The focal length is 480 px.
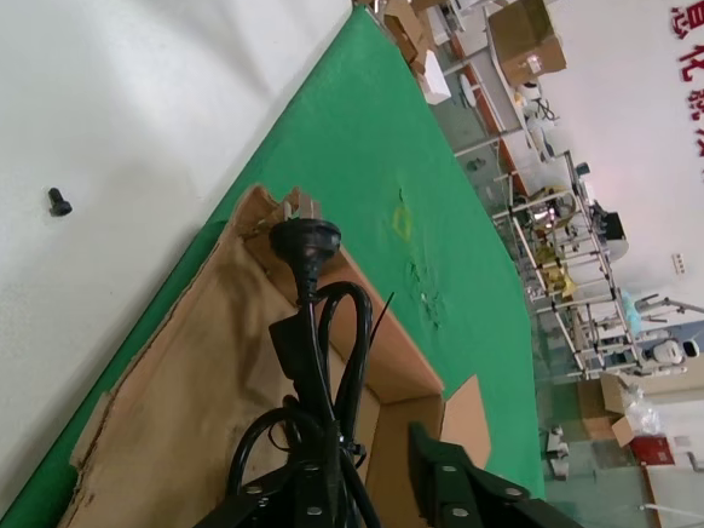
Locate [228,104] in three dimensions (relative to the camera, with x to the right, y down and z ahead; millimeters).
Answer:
(-86, -110, 325)

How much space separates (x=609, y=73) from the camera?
441.5 centimetres

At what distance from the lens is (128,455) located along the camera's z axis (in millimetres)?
191

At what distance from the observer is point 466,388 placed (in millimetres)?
376

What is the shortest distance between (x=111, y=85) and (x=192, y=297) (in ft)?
0.424

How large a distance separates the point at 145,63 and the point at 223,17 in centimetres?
10.5

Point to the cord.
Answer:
(318,337)

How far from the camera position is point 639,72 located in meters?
4.360

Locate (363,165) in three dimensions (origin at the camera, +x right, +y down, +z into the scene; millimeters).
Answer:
(11, -95, 458)

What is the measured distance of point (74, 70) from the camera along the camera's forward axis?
0.231 metres

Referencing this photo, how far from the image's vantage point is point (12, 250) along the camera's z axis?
0.184m

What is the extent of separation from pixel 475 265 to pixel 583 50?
15.193 feet

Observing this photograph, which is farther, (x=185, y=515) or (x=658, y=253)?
(x=658, y=253)

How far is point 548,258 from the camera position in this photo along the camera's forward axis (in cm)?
442.5

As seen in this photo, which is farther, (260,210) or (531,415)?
(531,415)

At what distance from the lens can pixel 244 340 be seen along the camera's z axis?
264 millimetres

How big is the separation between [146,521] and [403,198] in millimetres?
401

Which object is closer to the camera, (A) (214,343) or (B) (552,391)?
(A) (214,343)
